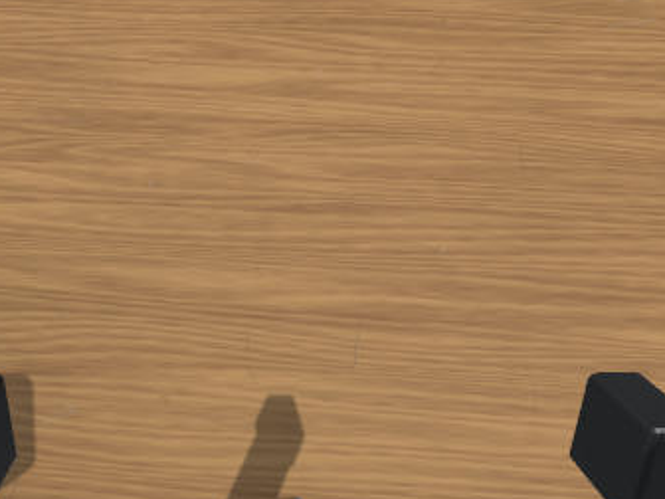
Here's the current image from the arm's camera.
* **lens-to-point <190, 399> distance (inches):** 8.6
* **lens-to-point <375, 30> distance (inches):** 11.1
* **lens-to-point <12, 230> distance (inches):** 9.0
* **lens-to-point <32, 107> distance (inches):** 9.7
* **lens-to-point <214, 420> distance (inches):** 8.6
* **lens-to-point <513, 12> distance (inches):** 11.5
